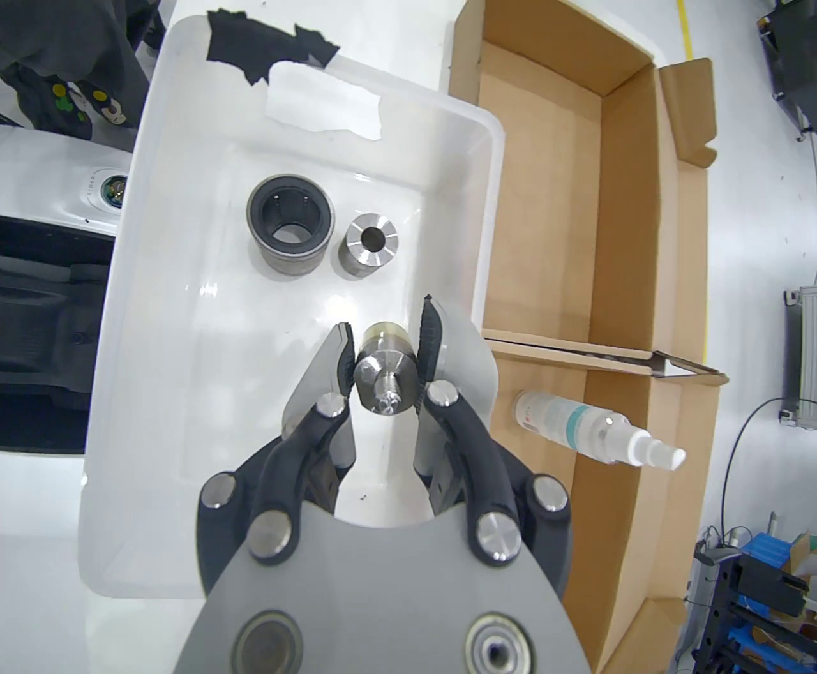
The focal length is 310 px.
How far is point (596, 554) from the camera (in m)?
0.295
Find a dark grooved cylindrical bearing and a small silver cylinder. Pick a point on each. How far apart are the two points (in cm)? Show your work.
Dark grooved cylindrical bearing: pixel (290, 216), depth ≈ 22.8 cm
Small silver cylinder: pixel (370, 244), depth ≈ 22.9 cm
Difference in the image plane ≈ 6.3 cm
Depth difference = 22.9 − 22.8 = 0.1 cm
Total distance = √(difference in the image plane² + depth difference²) = √(6.3² + 0.1²) = 6.3 cm
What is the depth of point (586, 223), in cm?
34.0
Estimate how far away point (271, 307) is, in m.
0.245
